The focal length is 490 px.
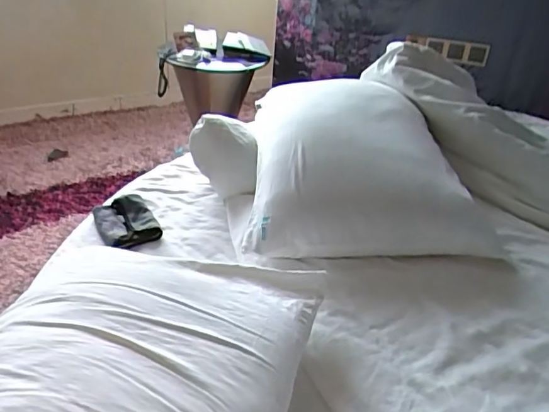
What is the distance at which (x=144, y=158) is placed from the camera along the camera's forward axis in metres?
2.21

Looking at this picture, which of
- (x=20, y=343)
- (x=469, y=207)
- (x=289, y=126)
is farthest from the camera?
(x=289, y=126)

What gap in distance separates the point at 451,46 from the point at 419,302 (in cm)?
169.3

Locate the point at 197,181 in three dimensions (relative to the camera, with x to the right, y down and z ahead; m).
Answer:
(-0.185, -0.058, 1.167)

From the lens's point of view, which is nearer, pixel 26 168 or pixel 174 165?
pixel 174 165

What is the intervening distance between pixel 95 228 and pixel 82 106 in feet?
5.48

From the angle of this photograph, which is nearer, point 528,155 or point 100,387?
point 100,387

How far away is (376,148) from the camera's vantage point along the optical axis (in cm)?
97.2

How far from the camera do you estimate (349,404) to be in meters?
0.66

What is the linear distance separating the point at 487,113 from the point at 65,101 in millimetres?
1989

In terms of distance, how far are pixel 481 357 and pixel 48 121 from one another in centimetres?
217.8

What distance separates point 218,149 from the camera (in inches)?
43.57

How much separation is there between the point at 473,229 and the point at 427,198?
0.350 ft

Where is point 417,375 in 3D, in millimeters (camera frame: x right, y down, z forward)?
(205, 242, 699)

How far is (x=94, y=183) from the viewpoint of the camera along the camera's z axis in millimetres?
2004

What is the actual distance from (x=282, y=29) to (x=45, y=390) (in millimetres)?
2097

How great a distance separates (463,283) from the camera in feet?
2.83

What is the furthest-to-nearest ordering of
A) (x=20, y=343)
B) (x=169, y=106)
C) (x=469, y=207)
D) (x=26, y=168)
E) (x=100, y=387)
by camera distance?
(x=169, y=106) > (x=26, y=168) > (x=469, y=207) > (x=20, y=343) > (x=100, y=387)

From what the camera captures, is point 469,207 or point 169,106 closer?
point 469,207

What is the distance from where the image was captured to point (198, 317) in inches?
23.12

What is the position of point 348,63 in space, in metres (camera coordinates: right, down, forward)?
(0.342, -0.658, 2.251)

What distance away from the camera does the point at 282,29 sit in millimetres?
2299

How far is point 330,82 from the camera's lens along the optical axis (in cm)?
128.2
